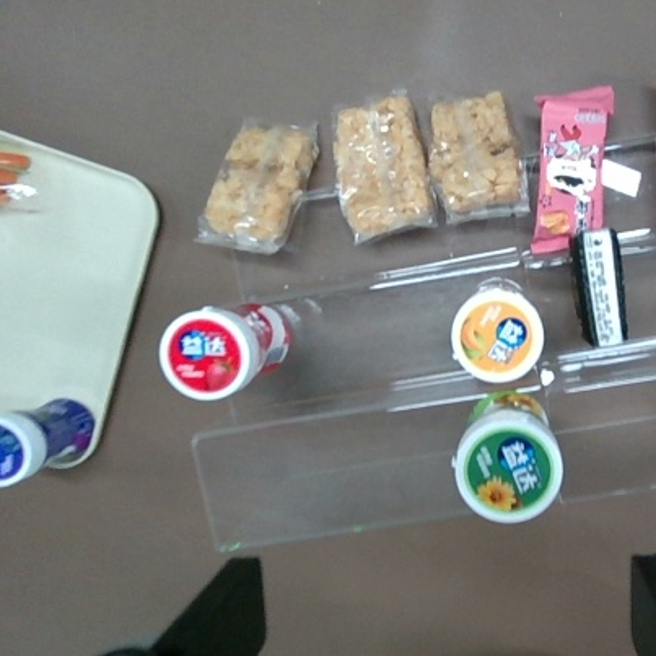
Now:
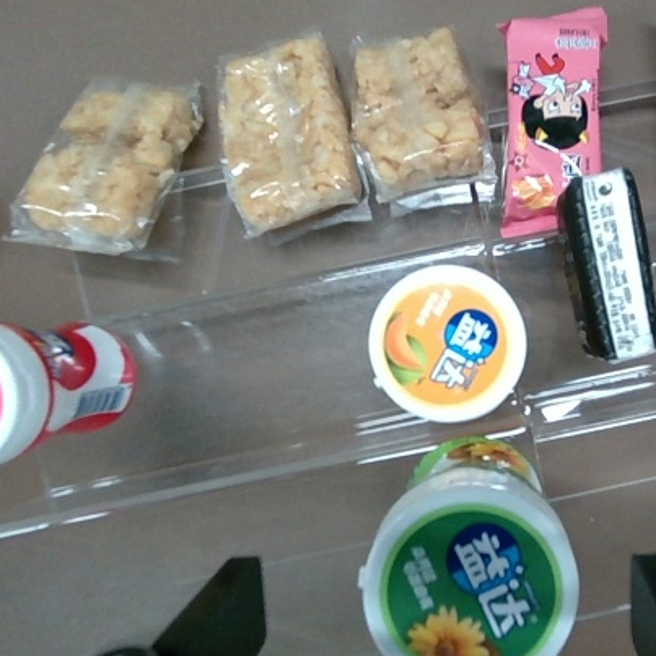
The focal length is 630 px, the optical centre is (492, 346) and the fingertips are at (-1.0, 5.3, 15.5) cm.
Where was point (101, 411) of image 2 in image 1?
[273, 361]
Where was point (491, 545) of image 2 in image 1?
[519, 448]
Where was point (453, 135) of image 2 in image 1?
[501, 179]
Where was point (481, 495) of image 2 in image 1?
[515, 423]
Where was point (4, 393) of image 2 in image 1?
[242, 353]
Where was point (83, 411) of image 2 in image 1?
[267, 362]
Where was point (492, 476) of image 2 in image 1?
[520, 414]
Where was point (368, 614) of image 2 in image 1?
[457, 480]
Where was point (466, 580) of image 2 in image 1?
[506, 464]
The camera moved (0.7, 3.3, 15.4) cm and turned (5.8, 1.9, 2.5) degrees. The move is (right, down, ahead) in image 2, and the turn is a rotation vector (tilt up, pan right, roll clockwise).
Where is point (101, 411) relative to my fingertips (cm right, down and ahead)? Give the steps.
Match in image 1: (273, 361)
Lens distortion: small
Without the rotation = (273, 361) rotated by (-5.8, -1.9, -2.5) degrees = (250, 436)
Shift in x = 250 - 101 = 149 px
Pixels from centre = 250 - 492 = -242 px
Depth = (focal length × move right - pixels from centre × move ahead) / shift = (630 × 0.7 - (-242) × 15.4) / 149 = (441 - (-3726.8)) / 149 = 4167.8 / 149 = 28.0 cm
Right of the camera ≈ -17.6 cm
Down from the camera ≈ 2.9 cm
From the fingertips = (right, down, depth) - fingertips = (-17.6, 2.9, 28.0) - (-1.0, 5.3, 15.5) = (-16.6, -2.4, 12.5) cm
Between the fingers? no
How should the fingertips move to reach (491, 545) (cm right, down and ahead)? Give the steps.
Match in image 1: (519, 448)
Lens distortion: small
Without the rotation = (519, 448) rotated by (-5.8, -1.9, -2.5) degrees = (504, 514)
Shift in y = 514 - 545 = -31 px
Pixels from centre = 514 - 346 = 168 px
Depth = (focal length × move down - pixels from centre × move ahead) / shift = (630 × 3.3 - 168 × 15.4) / (-31) = (2079 - 2587.2) / (-31) = -508.2 / (-31) = 16.4 cm
Right of the camera = (x - centre x) × depth / focal length = (491 - 492) × 16.4 / 630 = 0.0 cm
Down from the camera = (y - centre y) × depth / focal length = (545 - 346) × 16.4 / 630 = 5.2 cm
From the fingertips = (right, down, depth) - fingertips = (0.0, 5.2, 16.4) - (-1.0, 5.3, 15.5) = (1.0, -0.1, 0.9) cm
Between the fingers? maybe
